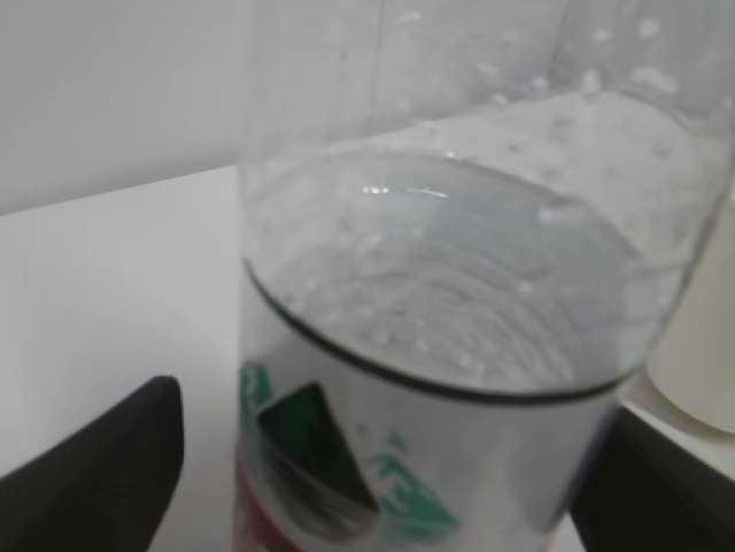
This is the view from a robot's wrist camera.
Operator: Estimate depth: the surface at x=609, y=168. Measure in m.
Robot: 0.457 m
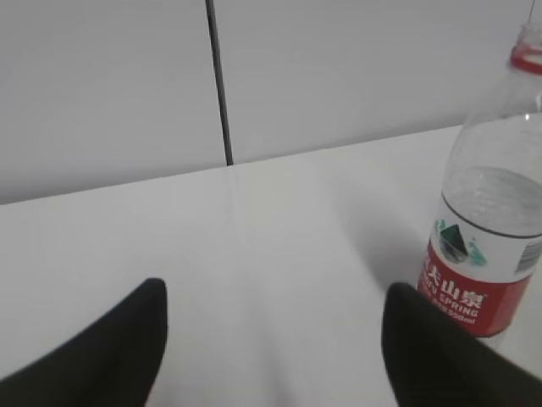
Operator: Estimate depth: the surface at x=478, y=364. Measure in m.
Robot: 0.079 m
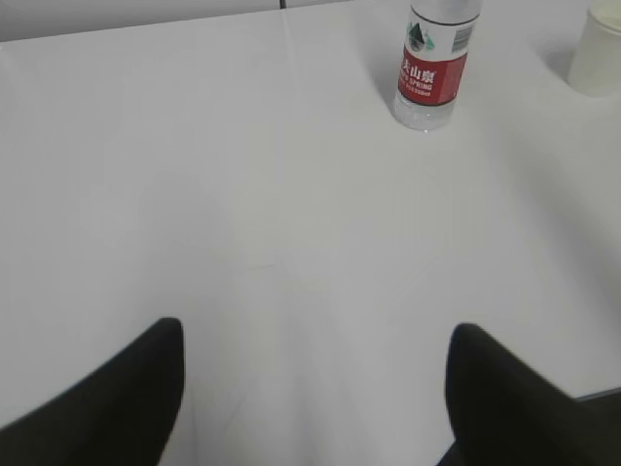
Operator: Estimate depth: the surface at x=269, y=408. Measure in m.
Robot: 0.319 m
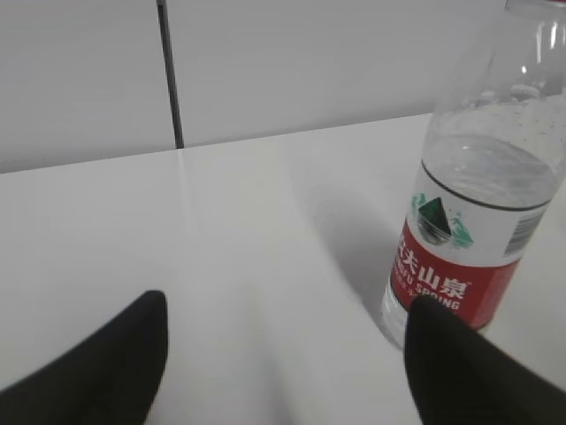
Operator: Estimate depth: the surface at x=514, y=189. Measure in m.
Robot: 0.182 m
